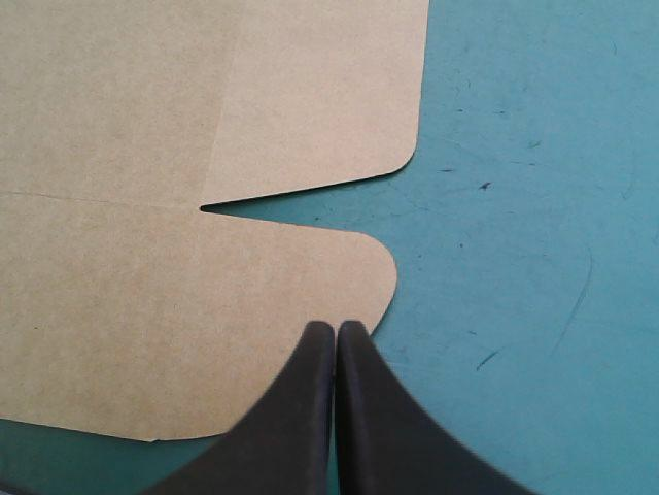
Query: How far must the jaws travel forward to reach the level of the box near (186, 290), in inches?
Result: 3.9 inches
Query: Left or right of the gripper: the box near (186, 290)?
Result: left
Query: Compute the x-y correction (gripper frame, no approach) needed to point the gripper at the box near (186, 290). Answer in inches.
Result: 2.5 inches to the left, 1.4 inches down
